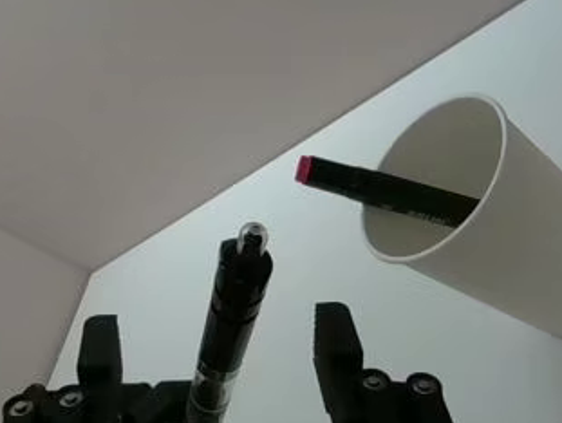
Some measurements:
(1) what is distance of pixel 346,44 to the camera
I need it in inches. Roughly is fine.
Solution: Somewhere near 21 inches.
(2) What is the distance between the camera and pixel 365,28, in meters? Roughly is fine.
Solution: The camera is 0.51 meters from pixel 365,28.
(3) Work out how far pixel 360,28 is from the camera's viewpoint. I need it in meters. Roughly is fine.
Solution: I'd say 0.51 meters.
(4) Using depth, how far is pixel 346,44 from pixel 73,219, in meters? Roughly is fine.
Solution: Approximately 0.42 meters.
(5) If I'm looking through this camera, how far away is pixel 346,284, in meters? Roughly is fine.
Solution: Somewhere near 0.47 meters.
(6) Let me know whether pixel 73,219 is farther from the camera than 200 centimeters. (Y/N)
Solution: N
